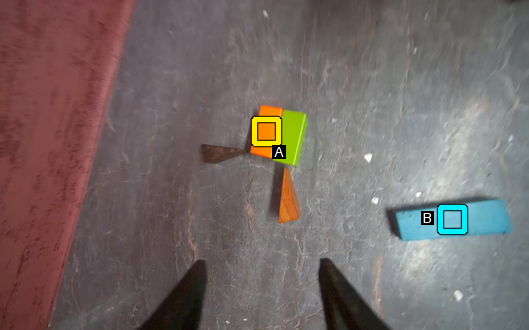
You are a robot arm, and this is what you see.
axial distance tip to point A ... 17 cm
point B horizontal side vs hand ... Right
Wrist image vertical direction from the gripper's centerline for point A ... Up
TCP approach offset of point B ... 8 cm
